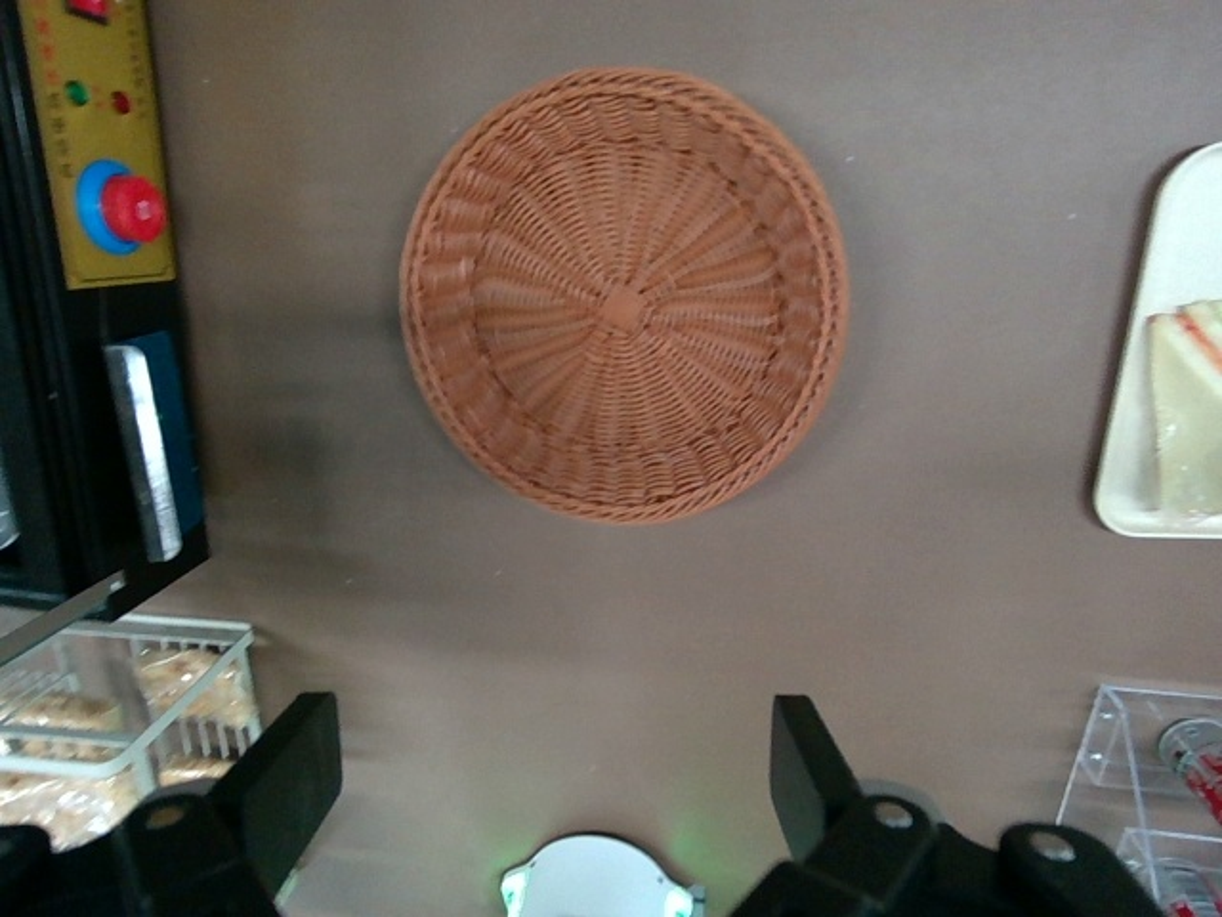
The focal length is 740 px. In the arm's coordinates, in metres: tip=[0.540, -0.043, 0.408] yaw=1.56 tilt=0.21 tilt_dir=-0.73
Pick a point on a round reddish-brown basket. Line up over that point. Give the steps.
Round reddish-brown basket: at (625, 277)
Spot straight below the gripper: (669, 369)
Gap right in the picture: about -0.032 m
Gap up in the picture: about 0.065 m
Picture right, in the arm's axes = (cos(yaw), sin(yaw)) = (cos(1.56), sin(1.56)) = (0.011, 1.000)
Picture up, in the arm's axes = (-sin(yaw), cos(yaw)) = (-1.000, 0.011)
Move = gap right * picture right + gap up * picture up = -0.032 * (0.011, 1.000) + 0.065 * (-1.000, 0.011) = (-0.065, -0.031) m
Goal = tip + move = (0.540, -0.043) + (-0.065, -0.031) = (0.475, -0.074) m
Length of the move = sqrt((-0.065)^2 + (-0.031)^2) = 0.072 m
Lined up already (within 0.02 m)? 0.072 >= 0.02, so no
